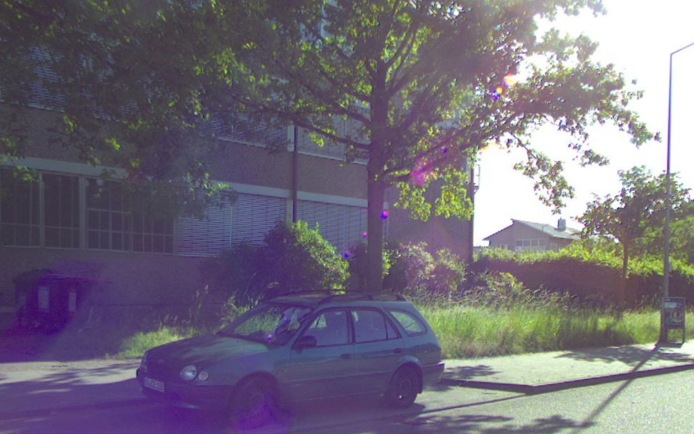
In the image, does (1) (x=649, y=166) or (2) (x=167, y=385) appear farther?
(1) (x=649, y=166)

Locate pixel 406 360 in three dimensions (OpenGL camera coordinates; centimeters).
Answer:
(81, -187, -952)

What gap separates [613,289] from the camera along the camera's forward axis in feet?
94.3

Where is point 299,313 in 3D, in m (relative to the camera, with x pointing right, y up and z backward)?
(-0.66, -1.27, -9.54)

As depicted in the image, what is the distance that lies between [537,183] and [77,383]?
45.7 ft

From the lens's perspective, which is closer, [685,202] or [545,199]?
[545,199]

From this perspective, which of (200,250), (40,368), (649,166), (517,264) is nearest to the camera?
(40,368)

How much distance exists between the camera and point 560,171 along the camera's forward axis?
19.3m

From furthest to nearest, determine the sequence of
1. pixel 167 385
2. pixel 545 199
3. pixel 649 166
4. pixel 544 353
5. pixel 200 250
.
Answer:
1. pixel 649 166
2. pixel 200 250
3. pixel 545 199
4. pixel 544 353
5. pixel 167 385

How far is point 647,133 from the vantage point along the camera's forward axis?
1728 cm

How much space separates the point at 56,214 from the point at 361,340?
18.9 metres

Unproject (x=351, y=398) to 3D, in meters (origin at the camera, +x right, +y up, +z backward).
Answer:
(0.07, -2.38, -9.48)

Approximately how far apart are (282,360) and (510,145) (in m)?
12.8

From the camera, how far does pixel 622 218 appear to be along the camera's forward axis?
83.2ft

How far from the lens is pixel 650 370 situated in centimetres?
1375

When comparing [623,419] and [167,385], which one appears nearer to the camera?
[167,385]

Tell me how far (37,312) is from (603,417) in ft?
43.6

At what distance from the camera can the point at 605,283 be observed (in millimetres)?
28354

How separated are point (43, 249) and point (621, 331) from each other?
15975 mm

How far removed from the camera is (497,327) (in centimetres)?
1668

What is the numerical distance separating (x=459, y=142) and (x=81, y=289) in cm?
920

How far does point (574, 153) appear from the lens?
16.9m

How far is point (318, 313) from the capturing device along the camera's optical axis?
8483 millimetres
